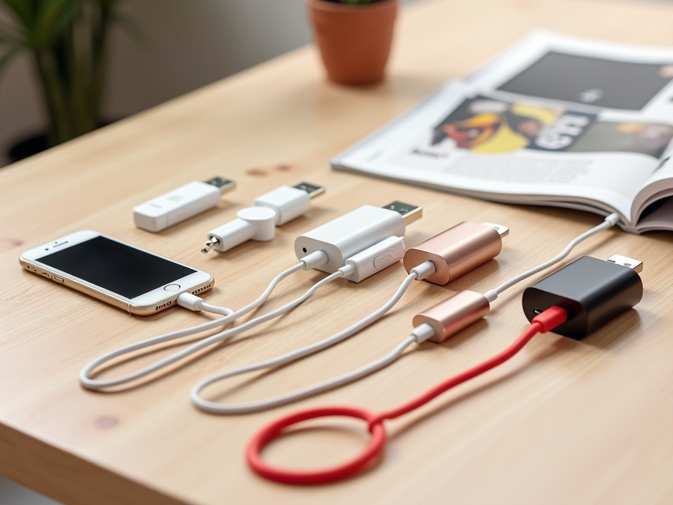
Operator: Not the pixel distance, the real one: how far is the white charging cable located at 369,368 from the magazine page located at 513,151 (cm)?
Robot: Best guess: 35.6 centimeters.
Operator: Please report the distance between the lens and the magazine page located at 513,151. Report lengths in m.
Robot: Maybe 1.013 meters.
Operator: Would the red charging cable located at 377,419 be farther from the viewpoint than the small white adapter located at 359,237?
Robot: No.
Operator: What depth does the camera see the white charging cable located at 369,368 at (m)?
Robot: Depth: 0.720 meters.
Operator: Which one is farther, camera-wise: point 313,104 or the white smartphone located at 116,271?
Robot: Looks like point 313,104.
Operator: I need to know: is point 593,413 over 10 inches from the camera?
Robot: Yes.
